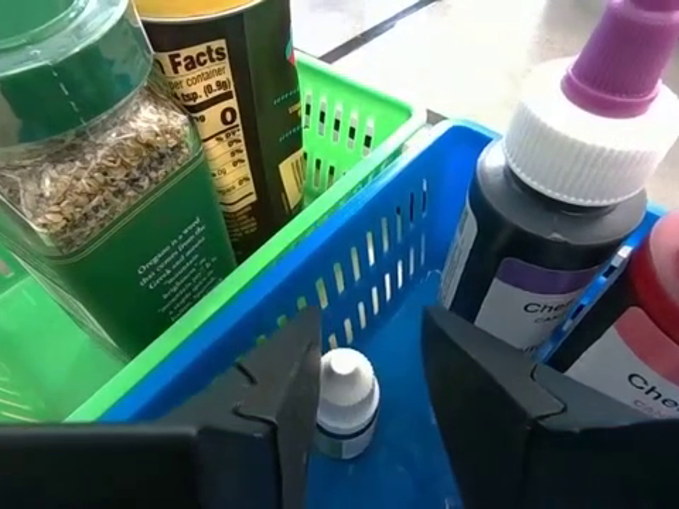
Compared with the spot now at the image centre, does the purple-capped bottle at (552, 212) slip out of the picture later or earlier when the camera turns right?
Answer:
later
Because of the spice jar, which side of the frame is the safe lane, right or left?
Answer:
right
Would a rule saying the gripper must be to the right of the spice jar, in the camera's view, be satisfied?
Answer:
yes
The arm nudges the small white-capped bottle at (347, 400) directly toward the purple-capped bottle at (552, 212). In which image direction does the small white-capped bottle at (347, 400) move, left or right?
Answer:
right
